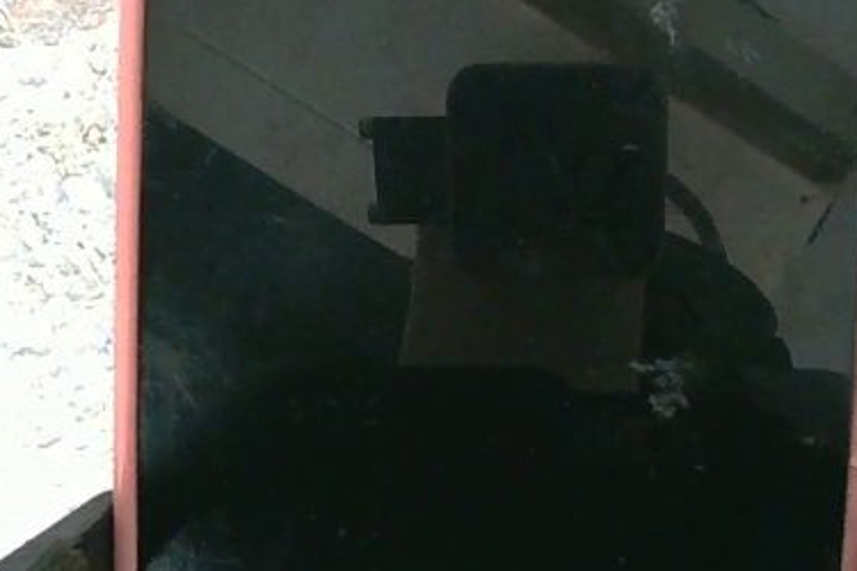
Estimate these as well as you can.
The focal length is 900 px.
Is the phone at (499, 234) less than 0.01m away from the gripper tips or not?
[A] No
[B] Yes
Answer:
[A]
